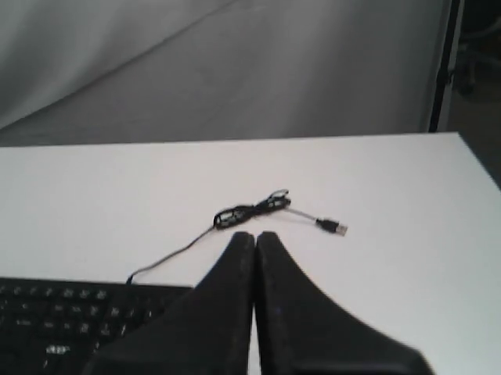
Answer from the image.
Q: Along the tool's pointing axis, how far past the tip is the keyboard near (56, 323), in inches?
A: around 8.4 in
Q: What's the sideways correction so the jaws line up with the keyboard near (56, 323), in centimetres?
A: left: 19.3 cm
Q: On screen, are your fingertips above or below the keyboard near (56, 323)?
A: above
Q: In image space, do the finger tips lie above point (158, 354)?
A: yes
